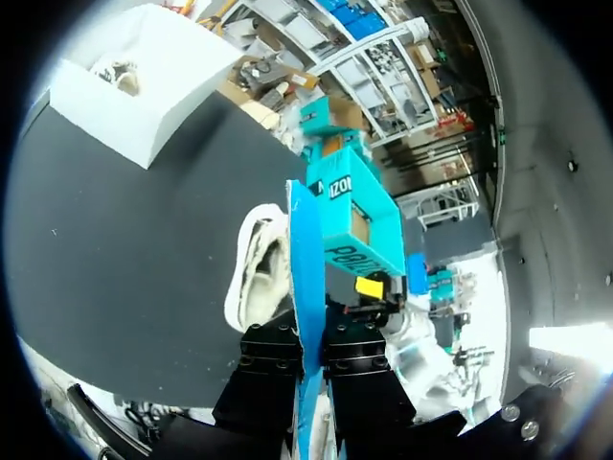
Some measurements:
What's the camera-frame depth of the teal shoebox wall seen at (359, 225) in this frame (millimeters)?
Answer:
784
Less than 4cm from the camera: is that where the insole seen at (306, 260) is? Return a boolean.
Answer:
false
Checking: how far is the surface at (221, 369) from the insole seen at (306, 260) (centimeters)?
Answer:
35.8
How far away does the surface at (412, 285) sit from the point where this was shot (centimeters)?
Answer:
145.0
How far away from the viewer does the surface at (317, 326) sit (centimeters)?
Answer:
8.0
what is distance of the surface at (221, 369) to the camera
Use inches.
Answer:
11.3
